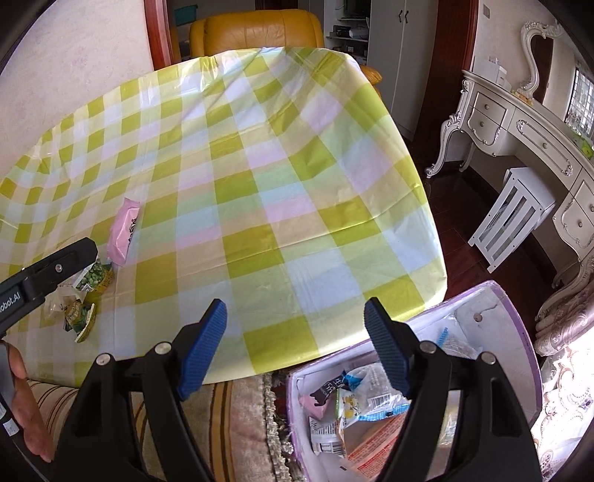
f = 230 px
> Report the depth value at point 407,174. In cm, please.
Relative to the camera, point 407,174 sits at a depth of 22.4 cm.
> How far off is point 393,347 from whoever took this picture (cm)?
Point 393,347 is at a depth of 7.6 cm.
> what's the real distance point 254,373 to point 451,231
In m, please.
The estimated distance from point 451,231 to point 254,373 is 1.253 m.
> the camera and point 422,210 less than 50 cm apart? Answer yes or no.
yes
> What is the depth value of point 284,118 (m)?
The z-distance from the camera to point 284,118 is 0.342 m.
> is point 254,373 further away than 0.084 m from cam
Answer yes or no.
yes
